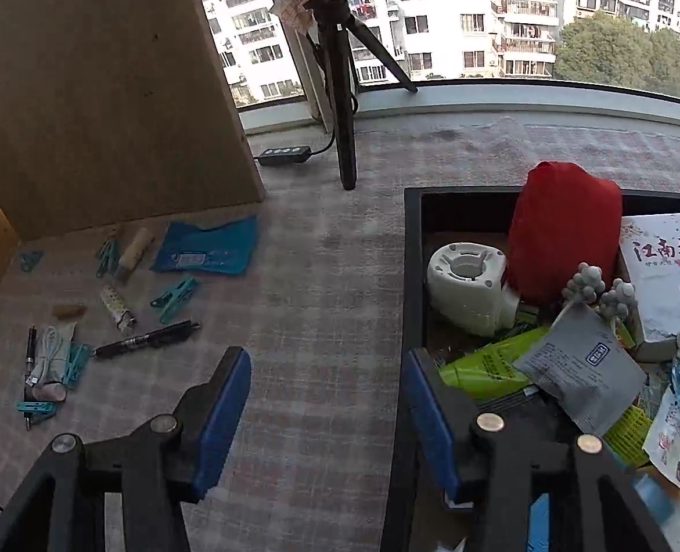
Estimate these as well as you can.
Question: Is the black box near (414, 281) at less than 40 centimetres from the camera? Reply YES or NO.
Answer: YES.

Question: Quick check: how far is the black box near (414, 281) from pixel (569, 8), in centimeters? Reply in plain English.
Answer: Best guess: 40.7 centimetres.

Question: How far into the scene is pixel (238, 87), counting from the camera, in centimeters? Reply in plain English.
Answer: It's roughly 42.9 centimetres from the lens.

